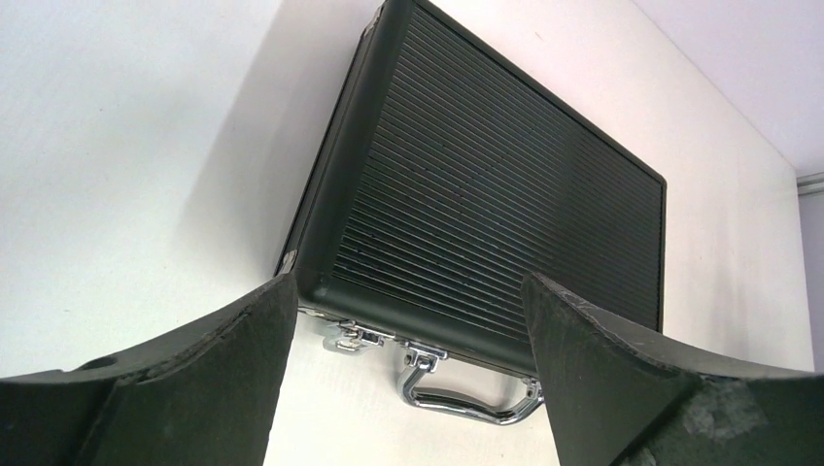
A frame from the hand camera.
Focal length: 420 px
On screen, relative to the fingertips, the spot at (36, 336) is lower.
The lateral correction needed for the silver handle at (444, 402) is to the right.
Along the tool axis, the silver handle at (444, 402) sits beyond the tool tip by 0.4 in.
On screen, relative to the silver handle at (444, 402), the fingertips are higher.
